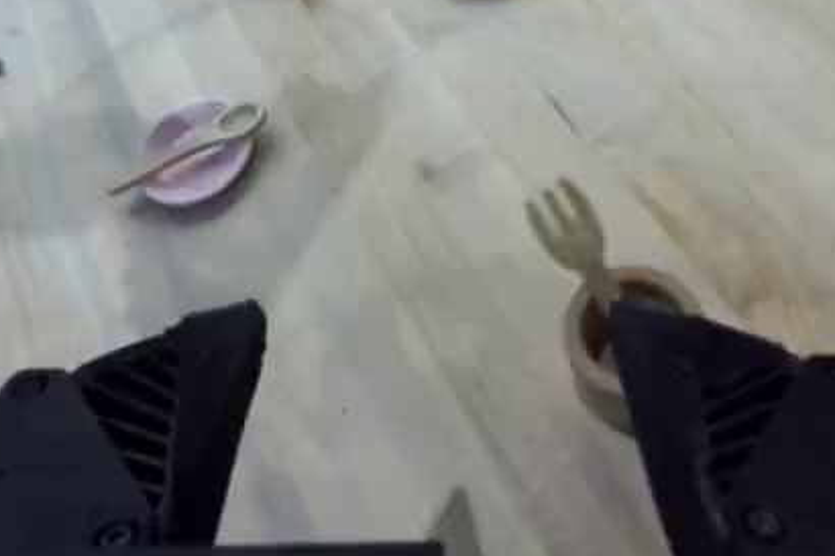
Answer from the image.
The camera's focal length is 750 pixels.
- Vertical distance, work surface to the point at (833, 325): 0 millimeters.
